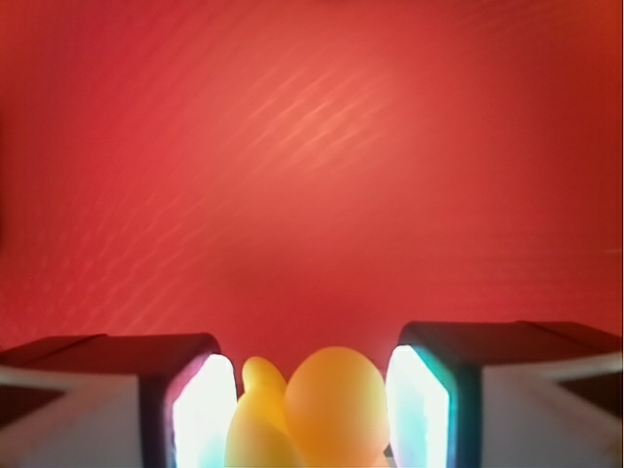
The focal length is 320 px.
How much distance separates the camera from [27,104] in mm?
146

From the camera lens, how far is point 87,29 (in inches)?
5.57

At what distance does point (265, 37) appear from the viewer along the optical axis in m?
0.145

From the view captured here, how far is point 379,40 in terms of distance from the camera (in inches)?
5.80

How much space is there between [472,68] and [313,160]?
90 millimetres

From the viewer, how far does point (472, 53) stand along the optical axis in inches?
5.85

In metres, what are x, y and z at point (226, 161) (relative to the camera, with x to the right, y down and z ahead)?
(-0.033, -0.037, 0.154)

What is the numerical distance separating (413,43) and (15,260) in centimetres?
22.8

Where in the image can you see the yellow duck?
(312,415)

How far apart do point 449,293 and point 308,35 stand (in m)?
0.146

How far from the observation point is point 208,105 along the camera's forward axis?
5.89 inches

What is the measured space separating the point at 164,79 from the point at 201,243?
0.080m

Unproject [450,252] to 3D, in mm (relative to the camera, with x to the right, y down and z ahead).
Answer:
(80, 7, 164)

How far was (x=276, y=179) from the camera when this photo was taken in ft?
0.512

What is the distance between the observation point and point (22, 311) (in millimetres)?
160
